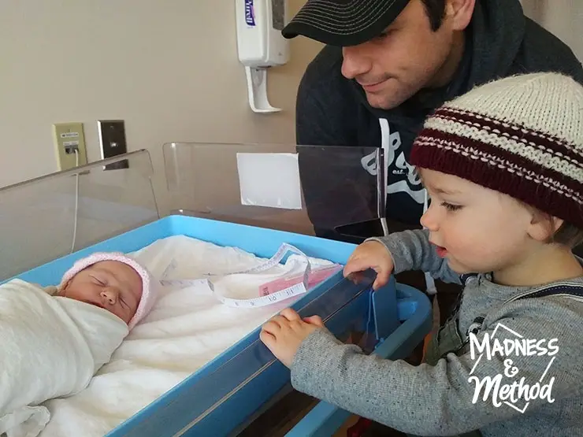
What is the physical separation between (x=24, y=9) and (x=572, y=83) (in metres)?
0.95

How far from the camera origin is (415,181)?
125 centimetres

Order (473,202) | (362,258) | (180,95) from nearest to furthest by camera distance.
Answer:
1. (473,202)
2. (362,258)
3. (180,95)

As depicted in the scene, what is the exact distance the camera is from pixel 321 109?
1.28 m

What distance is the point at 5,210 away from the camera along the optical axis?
998 millimetres

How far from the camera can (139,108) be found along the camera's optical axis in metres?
1.28

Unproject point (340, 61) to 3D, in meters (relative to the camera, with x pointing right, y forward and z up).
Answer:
(0.11, 1.21, 0.36)

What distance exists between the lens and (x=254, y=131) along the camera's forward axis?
166 centimetres

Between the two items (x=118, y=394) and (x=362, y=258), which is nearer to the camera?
(x=118, y=394)

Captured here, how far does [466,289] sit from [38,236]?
82 centimetres

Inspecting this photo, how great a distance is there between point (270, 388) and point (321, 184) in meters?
0.60

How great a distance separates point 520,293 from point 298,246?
0.46m

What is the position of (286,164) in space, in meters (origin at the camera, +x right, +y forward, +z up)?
(-0.01, 1.19, 0.12)

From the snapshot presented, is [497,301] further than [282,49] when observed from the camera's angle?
No

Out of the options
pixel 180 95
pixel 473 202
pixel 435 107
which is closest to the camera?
pixel 473 202

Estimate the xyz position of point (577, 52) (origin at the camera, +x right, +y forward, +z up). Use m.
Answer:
(0.98, 1.85, 0.57)

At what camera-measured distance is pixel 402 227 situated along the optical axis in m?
1.30

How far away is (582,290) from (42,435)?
67cm

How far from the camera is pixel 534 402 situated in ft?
2.03

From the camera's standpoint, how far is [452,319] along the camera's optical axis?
2.87ft

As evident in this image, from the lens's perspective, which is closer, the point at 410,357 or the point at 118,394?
the point at 118,394

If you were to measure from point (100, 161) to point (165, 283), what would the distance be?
318mm

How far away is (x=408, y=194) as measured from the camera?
4.23 ft
